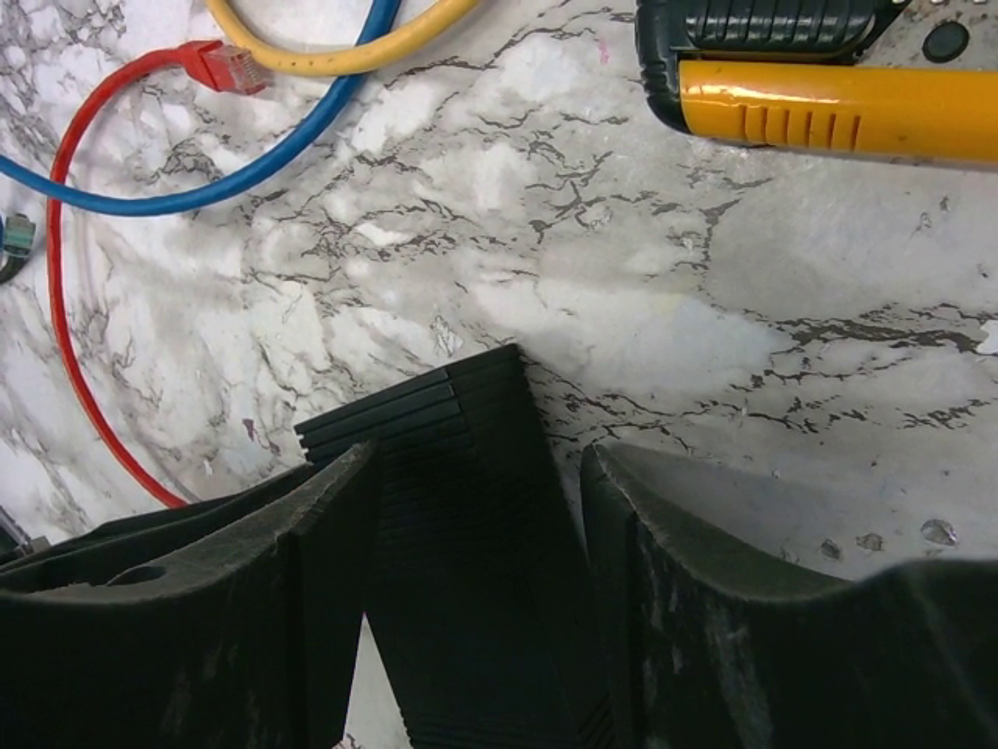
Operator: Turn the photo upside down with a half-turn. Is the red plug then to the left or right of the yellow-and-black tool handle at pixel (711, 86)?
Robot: Right.
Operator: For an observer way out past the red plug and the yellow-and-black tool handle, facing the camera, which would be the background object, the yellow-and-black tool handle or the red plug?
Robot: The yellow-and-black tool handle.
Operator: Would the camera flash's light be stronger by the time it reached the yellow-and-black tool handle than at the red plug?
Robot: Yes.
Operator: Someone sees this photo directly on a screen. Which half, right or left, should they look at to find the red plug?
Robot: Left.
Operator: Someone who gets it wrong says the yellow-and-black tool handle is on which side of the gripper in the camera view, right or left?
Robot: Left.
